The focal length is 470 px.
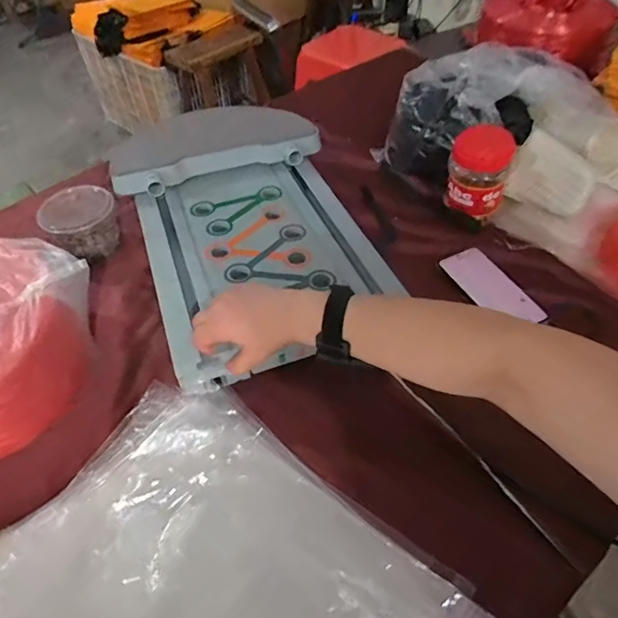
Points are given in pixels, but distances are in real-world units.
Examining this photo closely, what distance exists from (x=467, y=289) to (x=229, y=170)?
17.26 inches

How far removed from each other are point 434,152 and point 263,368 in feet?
1.74

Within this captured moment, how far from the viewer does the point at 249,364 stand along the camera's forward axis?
526mm

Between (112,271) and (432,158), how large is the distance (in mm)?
598

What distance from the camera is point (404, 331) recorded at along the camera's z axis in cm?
43.3

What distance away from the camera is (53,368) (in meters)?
0.55

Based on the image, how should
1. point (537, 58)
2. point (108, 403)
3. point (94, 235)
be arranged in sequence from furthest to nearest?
1. point (537, 58)
2. point (94, 235)
3. point (108, 403)

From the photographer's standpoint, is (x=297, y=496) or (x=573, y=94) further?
(x=573, y=94)

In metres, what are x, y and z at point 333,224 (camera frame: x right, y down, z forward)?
(0.038, -0.128, 0.722)

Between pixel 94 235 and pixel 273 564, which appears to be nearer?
pixel 273 564

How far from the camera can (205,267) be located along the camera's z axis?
0.65m

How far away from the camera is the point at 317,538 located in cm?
45.5

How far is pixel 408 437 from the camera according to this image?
55.3 centimetres

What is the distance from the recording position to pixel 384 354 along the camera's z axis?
45.0 centimetres

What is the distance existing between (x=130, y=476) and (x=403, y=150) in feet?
2.45

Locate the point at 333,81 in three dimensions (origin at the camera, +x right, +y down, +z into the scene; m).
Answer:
(0.063, -0.593, 1.245)

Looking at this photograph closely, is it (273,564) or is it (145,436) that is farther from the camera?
(145,436)

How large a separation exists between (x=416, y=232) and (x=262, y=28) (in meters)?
1.88

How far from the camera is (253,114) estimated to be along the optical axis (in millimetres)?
926

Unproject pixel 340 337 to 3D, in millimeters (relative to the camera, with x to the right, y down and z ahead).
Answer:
(31, 28, 460)

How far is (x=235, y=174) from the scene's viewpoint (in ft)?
2.67

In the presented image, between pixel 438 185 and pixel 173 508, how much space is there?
2.382 feet

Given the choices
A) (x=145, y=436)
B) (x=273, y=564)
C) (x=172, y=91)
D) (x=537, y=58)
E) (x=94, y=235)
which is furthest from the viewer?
(x=172, y=91)
